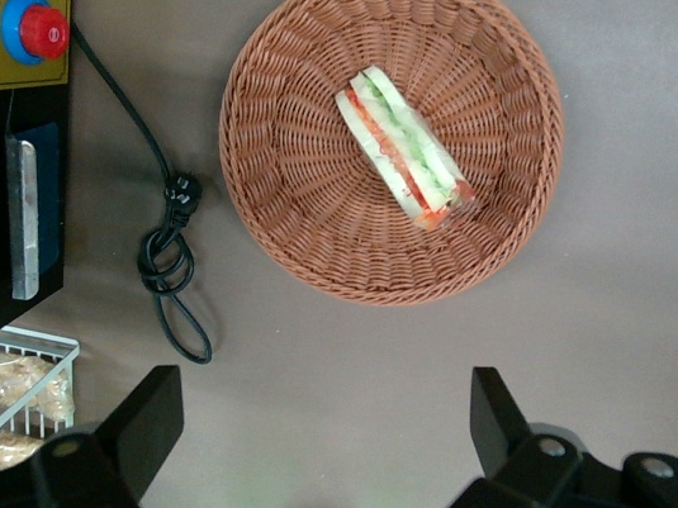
Would a leftward sideways sweep of the gripper, in the camera's view, be the direction that could clip the sandwich?
no
Answer false or true: in the wrist camera view, the gripper is to the left of the sandwich.
true
